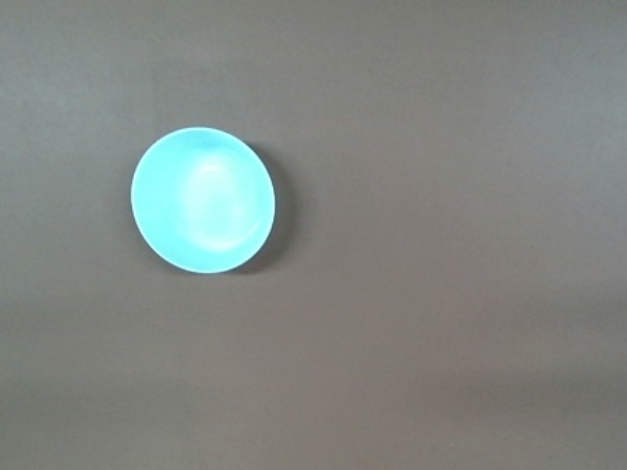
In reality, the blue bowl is 11.7 cm wide.
